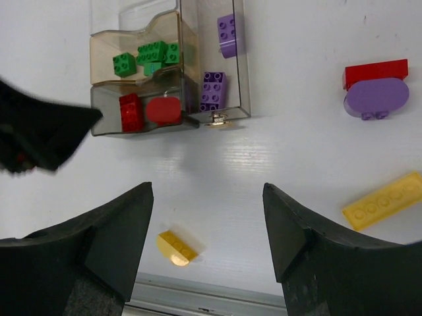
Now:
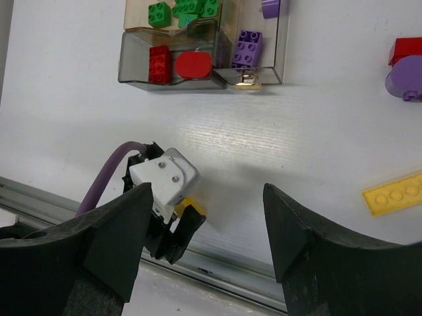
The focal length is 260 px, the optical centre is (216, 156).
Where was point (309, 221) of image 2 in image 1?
on the gripper
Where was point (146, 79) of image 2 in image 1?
[120, 129]
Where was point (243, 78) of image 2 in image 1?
[214, 118]
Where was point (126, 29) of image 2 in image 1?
[93, 84]
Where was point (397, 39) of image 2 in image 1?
[346, 68]
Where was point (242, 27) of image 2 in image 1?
[205, 69]
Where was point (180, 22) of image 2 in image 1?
[145, 70]
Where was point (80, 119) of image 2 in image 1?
[58, 174]
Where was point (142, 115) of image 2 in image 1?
[121, 163]
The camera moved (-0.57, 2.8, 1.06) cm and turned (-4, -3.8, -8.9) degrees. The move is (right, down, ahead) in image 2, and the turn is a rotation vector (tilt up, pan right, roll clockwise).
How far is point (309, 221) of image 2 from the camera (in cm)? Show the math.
In image 1: it moves with the camera, so can't triangulate
Depth by eye ≈ 8.9 cm
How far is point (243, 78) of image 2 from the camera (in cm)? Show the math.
In image 1: (214, 118)
Lens distortion: small
With the camera's turn undone = (214, 118) rotated by (4, 3.8, 8.9) degrees = (239, 101)
Parallax in y = 101 − 78 = 23 px
Pixels from centre = 101 − 156 = -55 px
Depth = (focal length × move down − pixels from centre × move ahead) / parallax = (260 × 2.8 − (-55) × 1.06) / 23 = (728 − (-58.3)) / 23 = 786.3 / 23 = 34.2 cm
